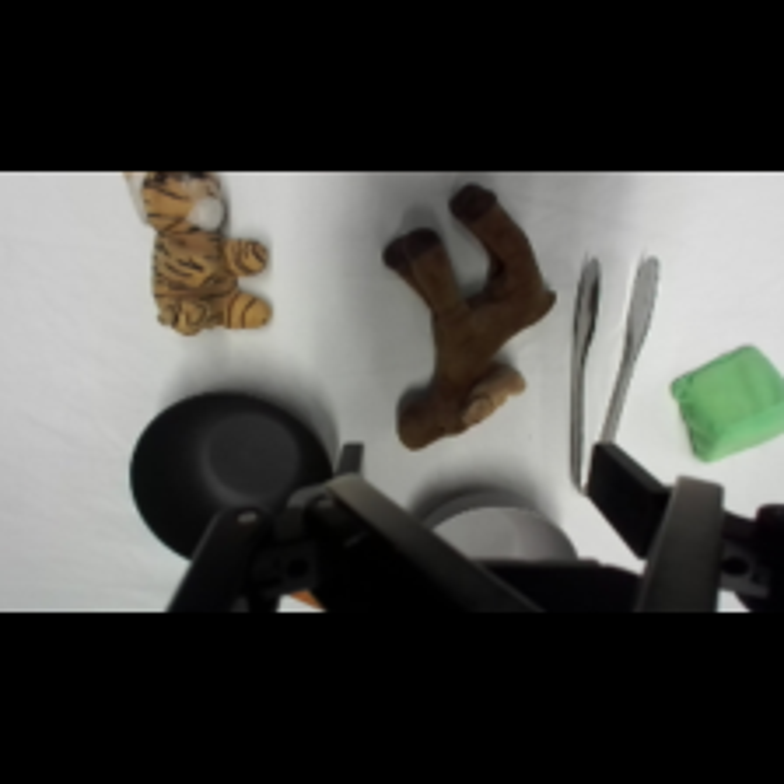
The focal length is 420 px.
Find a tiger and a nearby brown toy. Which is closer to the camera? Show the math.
Tiger: at (197, 253), depth ≈ 30.1 cm
Nearby brown toy: at (467, 316), depth ≈ 34.2 cm
Depths: 30.1 < 34.2
Answer: tiger
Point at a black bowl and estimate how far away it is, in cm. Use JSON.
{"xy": [225, 470], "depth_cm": 42.2}
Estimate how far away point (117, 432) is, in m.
0.411
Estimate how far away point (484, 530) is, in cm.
45.6
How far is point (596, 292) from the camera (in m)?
0.392
